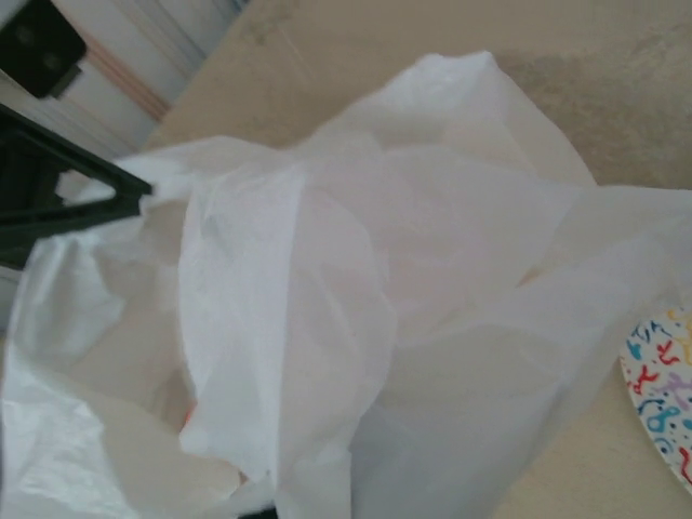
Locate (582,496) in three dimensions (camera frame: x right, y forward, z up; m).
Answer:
(0.136, 0.240, -0.136)

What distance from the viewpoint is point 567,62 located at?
363mm

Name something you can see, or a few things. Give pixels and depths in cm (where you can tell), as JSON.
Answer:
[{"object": "speckled plate", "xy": [663, 390], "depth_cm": 23.9}, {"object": "bag", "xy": [358, 304]}]

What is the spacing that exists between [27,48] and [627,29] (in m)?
0.442

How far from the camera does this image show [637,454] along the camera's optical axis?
237 millimetres

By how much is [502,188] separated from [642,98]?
134mm

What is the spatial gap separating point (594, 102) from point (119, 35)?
0.611 m

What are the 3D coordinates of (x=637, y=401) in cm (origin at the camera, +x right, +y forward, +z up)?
(16.5, 23.8, -8.2)

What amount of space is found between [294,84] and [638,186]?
0.381 metres

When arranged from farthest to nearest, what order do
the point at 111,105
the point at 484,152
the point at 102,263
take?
the point at 111,105 → the point at 484,152 → the point at 102,263

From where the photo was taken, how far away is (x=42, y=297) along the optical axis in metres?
0.199

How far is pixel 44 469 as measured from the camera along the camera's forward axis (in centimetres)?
21.2

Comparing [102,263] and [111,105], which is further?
[111,105]

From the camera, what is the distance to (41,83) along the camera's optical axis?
0.863 feet

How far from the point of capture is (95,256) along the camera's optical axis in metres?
0.208

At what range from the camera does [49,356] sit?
0.695ft

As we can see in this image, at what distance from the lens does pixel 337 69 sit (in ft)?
1.614

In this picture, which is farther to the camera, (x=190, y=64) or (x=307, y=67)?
(x=190, y=64)
